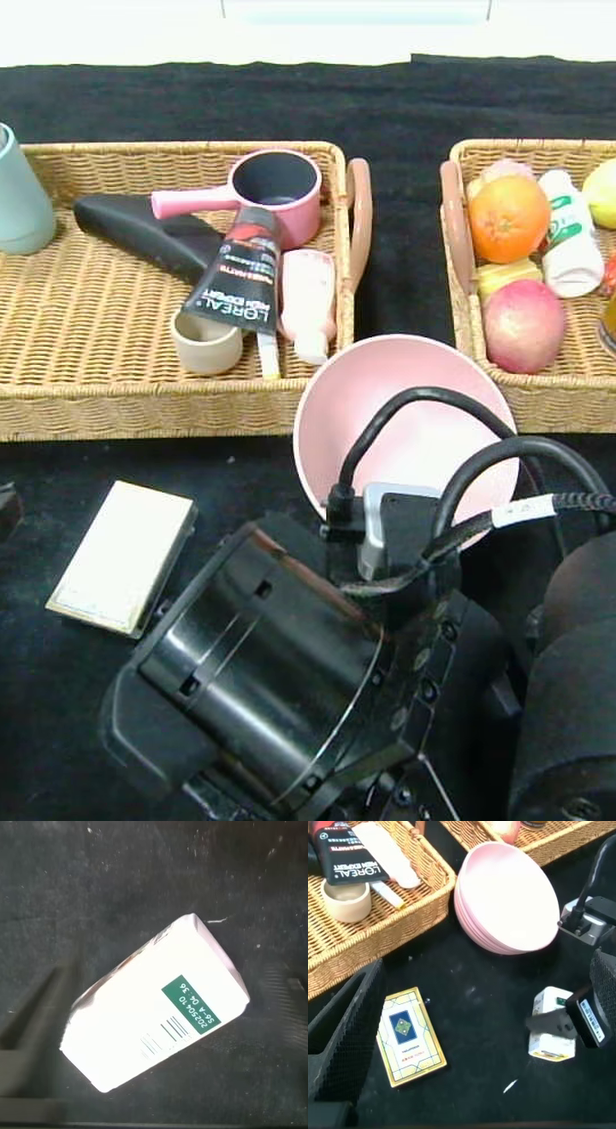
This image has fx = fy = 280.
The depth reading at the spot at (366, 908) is 14 inches.
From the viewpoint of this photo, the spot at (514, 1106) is 12 inches away.
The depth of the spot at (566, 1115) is 12 inches.
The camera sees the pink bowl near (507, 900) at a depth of 15 inches.
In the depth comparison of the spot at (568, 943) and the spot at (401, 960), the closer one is the spot at (401, 960).
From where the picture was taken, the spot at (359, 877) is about 13 inches away.
